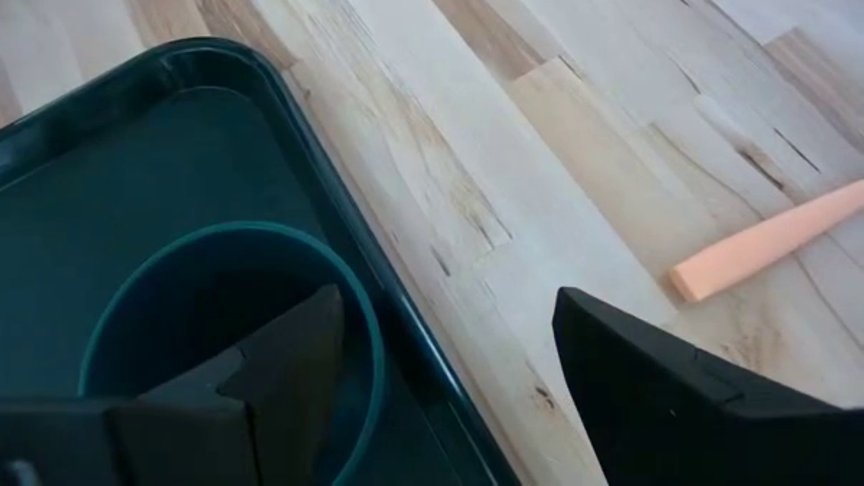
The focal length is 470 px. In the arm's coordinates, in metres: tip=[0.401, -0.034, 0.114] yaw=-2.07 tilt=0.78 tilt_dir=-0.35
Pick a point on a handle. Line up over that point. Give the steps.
Handle: pixel (724, 263)
Where the gripper would land: (470, 372)
Gap right in the picture ≈ 0.117 m
Gap up in the picture ≈ 0.044 m
Picture right, in the arm's axes = (cos(yaw), sin(yaw)) = (cos(-2.07), sin(-2.07)) = (-0.479, -0.878)
Picture up, in the arm's axes = (-sin(yaw), cos(yaw)) = (0.878, -0.479)
Move = gap right × picture right + gap up × picture up = 0.117 × (-0.479, -0.878) + 0.044 × (0.878, -0.479) = (-0.017, -0.124) m
New position = tip + move = (0.401, -0.034) + (-0.017, -0.124) = (0.384, -0.158) m
Distance to move = √((-0.017)² + (-0.124)²) = 0.125 m
Lined up before the move (within 0.02 m)? 0.125 ≥ 0.02, so no
